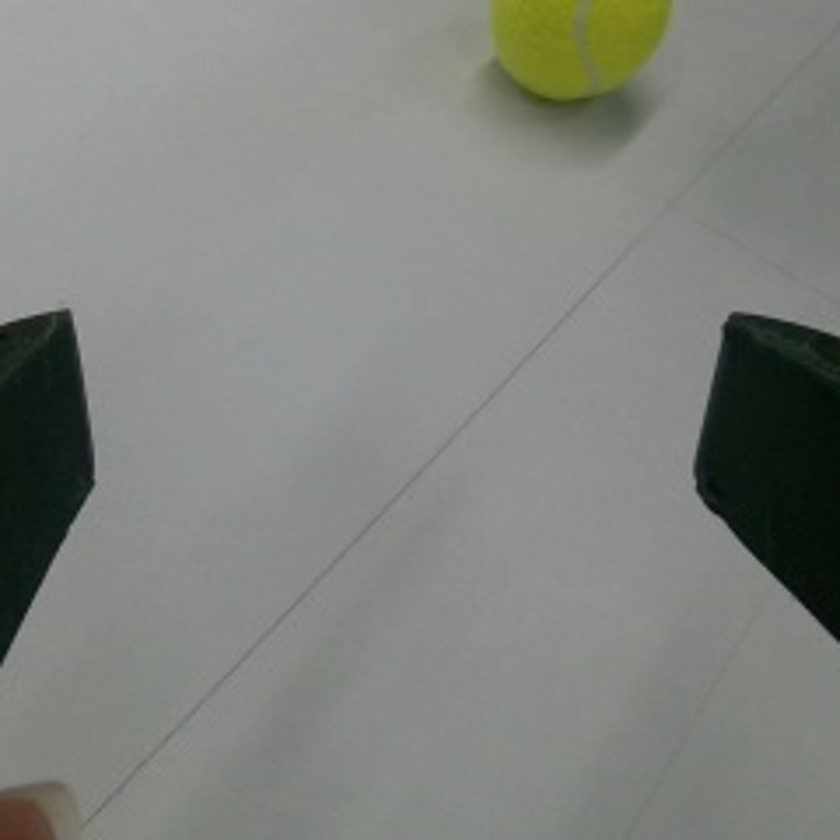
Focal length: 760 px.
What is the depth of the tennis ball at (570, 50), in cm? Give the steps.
Physical size ≈ 5.7 cm
Endpoints: (495, 50), (652, 50)
Size in the image = 652 - 495 = 157 px
Depth = focal length · physical size / size in the image = 760 · 5.7 / 157 = 27.6 cm
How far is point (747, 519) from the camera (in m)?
0.092
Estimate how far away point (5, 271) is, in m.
0.243
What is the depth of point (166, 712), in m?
0.177
